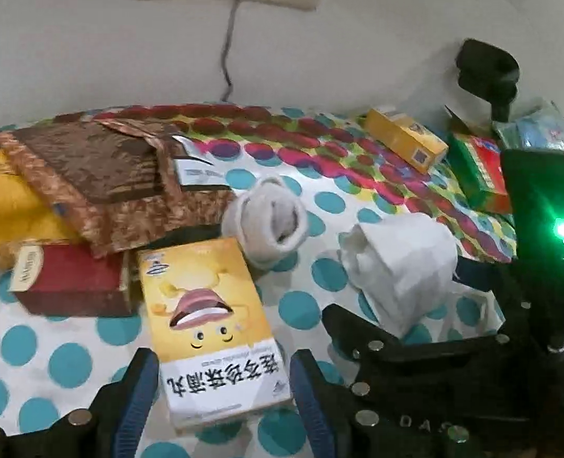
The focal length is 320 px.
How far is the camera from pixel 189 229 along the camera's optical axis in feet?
0.533

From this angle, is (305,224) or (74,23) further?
(74,23)

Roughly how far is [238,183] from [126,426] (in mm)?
191

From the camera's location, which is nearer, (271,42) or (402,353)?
(402,353)

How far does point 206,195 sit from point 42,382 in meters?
0.134

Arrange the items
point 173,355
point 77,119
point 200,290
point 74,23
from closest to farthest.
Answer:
point 173,355 → point 200,290 → point 74,23 → point 77,119

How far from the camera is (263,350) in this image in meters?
0.129

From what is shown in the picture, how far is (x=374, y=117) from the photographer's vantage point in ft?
1.086

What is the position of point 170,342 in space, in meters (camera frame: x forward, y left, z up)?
(0.120, 0.045, -0.046)

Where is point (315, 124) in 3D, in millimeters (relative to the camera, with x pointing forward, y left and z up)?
(326, -37, 109)

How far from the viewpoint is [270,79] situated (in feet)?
1.026

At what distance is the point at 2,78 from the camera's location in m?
0.203

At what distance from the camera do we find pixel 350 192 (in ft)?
0.857

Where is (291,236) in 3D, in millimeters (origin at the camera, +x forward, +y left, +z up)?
(146, -4, -3)

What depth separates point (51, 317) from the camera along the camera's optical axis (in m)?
0.135

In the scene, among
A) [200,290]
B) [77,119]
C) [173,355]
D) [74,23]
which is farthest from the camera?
[77,119]

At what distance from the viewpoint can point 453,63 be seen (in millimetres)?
335

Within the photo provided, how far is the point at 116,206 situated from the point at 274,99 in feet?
0.840

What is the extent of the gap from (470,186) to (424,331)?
20.5 centimetres

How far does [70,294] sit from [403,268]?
172 mm

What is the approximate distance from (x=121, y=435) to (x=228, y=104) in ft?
1.029

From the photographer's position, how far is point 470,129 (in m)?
0.371

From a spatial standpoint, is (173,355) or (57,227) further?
(57,227)
